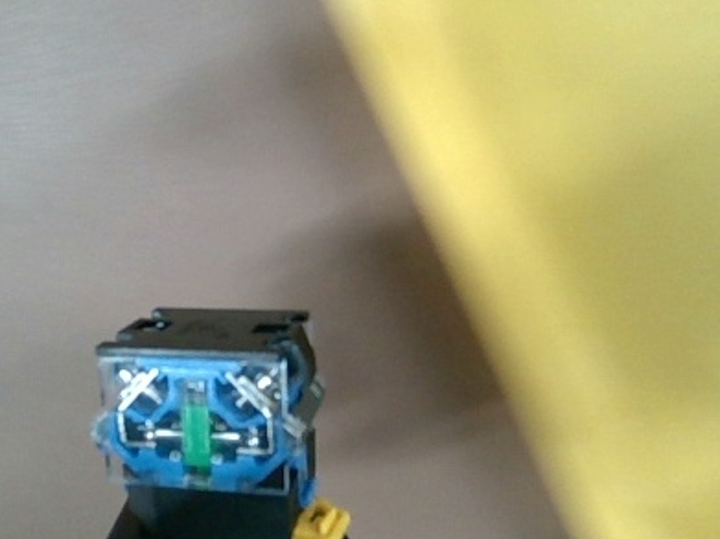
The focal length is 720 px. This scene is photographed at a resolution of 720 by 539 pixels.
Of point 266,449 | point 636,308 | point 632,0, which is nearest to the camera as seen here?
point 266,449

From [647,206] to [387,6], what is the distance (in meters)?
0.10

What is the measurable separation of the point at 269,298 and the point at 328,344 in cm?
2.3

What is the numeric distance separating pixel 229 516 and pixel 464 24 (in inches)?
5.44

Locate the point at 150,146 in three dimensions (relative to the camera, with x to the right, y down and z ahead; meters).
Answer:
(-0.060, -0.035, 0.197)

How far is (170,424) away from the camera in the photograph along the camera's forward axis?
0.12m

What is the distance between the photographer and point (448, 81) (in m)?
0.19

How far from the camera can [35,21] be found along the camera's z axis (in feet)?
0.61

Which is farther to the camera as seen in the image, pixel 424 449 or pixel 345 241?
pixel 424 449

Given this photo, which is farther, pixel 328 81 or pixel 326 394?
pixel 326 394

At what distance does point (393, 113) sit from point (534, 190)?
1.79 inches

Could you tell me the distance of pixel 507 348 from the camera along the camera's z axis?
0.22m

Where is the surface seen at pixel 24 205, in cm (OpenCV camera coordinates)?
(-9.8, -1.9, 20.0)

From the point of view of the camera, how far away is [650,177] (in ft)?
0.68

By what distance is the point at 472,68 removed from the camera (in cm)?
19.5

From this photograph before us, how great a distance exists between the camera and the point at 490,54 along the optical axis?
0.638 feet

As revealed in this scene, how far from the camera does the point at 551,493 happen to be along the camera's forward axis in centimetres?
23.6

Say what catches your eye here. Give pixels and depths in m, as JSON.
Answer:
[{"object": "yellow button", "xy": [321, 528], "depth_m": 0.133}]
